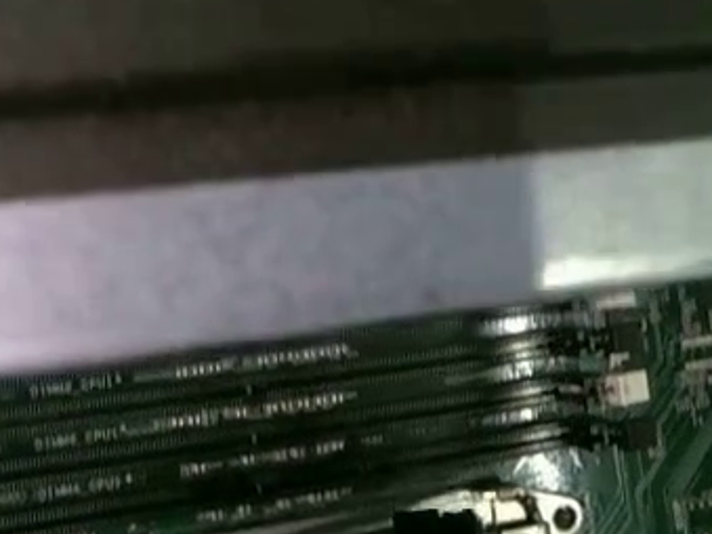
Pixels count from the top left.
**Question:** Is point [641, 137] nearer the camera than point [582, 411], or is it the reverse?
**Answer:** point [641, 137]

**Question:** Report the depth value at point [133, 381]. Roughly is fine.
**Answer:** about 7 inches

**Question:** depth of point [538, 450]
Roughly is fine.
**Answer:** about 7 inches

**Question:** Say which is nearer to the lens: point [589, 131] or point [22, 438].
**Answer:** point [589, 131]

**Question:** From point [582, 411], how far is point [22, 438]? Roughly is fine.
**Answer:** about 5 inches

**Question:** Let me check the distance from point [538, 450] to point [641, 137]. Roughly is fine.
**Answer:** about 6 inches

